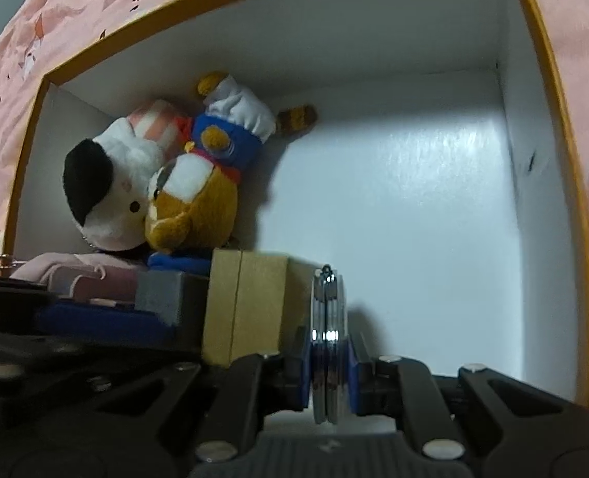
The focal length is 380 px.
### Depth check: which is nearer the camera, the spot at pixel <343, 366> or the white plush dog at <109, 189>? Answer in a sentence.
Pretty sure it's the spot at pixel <343, 366>.

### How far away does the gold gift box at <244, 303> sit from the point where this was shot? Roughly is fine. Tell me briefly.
18 centimetres, roughly.

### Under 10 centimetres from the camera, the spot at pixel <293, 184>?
no

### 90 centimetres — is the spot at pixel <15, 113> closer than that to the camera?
yes

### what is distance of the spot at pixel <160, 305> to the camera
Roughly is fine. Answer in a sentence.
The depth is 19 centimetres.

